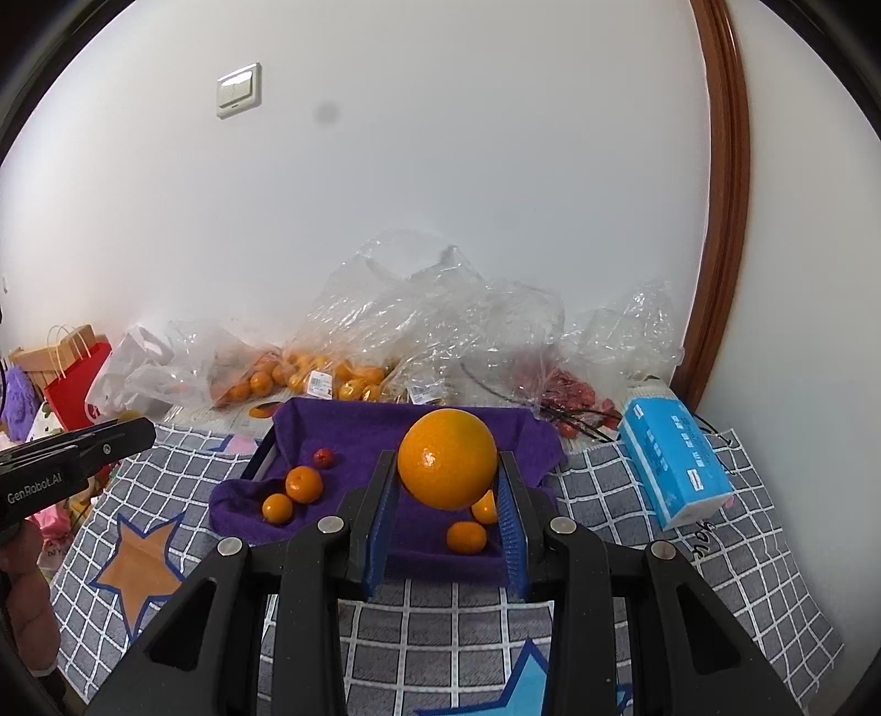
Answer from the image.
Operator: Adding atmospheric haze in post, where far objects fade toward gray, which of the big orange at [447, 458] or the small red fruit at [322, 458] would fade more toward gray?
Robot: The small red fruit.
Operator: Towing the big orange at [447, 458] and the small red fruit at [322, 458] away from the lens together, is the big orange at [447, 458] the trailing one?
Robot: Yes.
